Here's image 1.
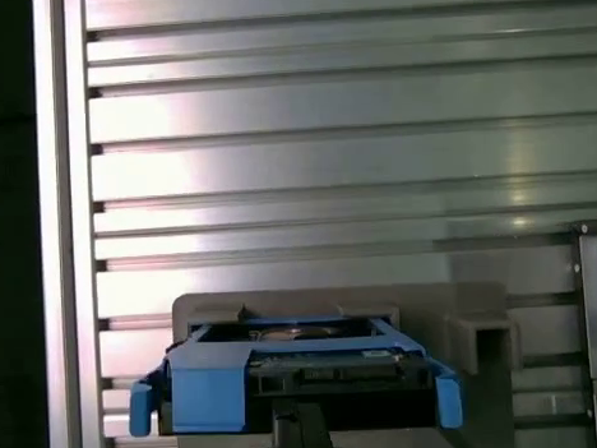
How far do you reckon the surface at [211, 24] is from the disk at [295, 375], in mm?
257 mm.
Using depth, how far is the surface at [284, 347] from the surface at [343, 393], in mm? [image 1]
38 mm.
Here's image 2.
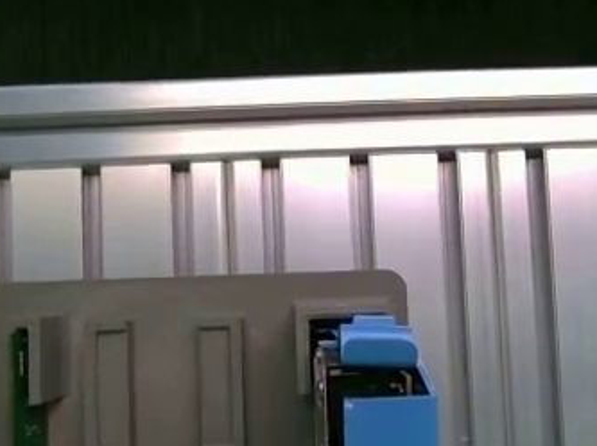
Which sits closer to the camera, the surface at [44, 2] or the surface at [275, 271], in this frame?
The surface at [275, 271].
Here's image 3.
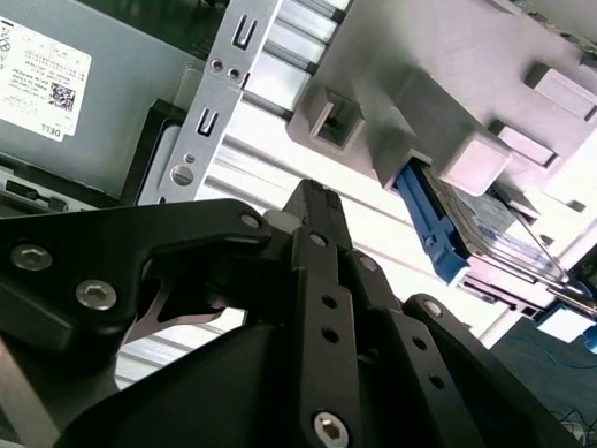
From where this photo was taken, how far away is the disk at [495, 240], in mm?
272 mm.
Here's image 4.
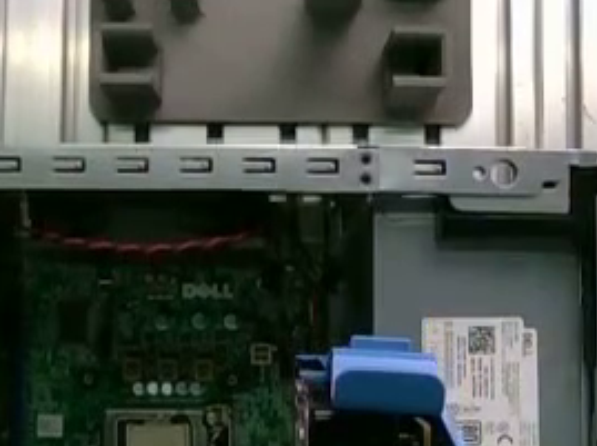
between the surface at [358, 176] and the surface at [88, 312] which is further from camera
The surface at [88, 312].
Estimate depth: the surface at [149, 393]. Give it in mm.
445 mm.
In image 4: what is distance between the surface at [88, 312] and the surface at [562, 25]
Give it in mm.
305 mm.
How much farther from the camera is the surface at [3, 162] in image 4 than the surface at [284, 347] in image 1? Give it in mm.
95 mm.
